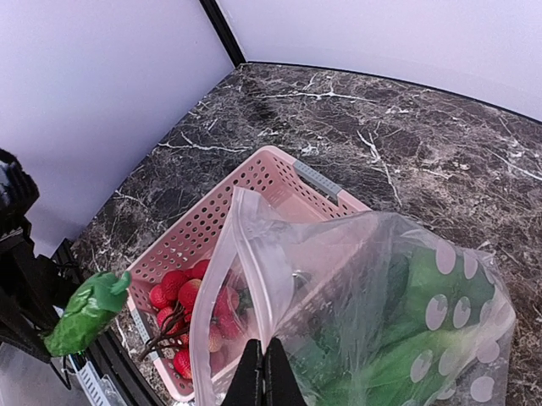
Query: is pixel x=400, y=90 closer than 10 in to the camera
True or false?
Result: False.
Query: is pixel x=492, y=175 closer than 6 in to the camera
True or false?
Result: False.
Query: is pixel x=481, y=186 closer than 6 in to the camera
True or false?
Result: False.
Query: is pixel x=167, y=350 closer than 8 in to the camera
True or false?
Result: False.
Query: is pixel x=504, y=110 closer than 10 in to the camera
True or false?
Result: False.
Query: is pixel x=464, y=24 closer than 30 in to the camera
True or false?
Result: True.
